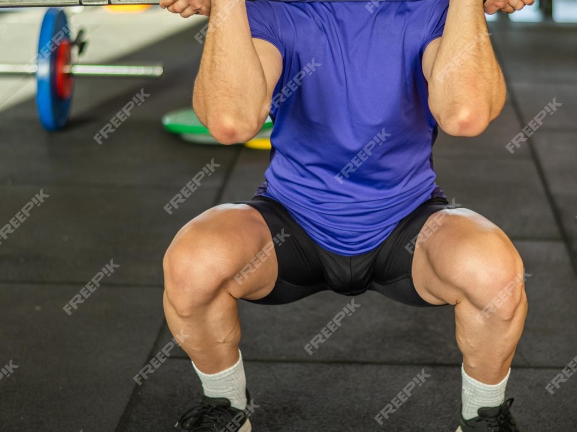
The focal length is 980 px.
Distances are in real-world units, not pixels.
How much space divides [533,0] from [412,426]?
83 centimetres

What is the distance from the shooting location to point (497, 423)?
5.55ft

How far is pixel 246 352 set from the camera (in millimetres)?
2137

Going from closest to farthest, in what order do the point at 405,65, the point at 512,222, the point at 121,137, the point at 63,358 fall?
1. the point at 405,65
2. the point at 63,358
3. the point at 512,222
4. the point at 121,137

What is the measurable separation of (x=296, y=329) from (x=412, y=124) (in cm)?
69

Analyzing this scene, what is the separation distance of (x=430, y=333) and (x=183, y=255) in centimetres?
80

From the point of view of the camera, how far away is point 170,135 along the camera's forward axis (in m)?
3.52

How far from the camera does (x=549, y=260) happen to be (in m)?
2.51

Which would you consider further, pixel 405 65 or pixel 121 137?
pixel 121 137

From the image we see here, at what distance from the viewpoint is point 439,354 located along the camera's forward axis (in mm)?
2092

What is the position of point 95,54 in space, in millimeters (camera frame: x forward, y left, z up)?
(4584, 897, 752)

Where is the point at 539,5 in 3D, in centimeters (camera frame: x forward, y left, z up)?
(536, -142, 119)

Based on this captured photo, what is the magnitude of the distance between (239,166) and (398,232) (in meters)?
1.56

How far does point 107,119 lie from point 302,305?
5.40 feet

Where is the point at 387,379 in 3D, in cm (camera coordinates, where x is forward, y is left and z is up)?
(201, -20, -33)

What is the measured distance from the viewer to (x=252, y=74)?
5.27 feet

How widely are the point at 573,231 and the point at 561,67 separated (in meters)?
1.85

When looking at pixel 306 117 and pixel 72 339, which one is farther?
pixel 72 339

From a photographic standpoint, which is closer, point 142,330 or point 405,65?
point 405,65

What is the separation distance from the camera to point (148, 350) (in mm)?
2147

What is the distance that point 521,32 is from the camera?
4.94 metres

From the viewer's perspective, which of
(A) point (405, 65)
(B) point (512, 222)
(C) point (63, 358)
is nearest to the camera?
(A) point (405, 65)

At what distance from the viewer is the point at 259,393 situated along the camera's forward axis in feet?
6.51
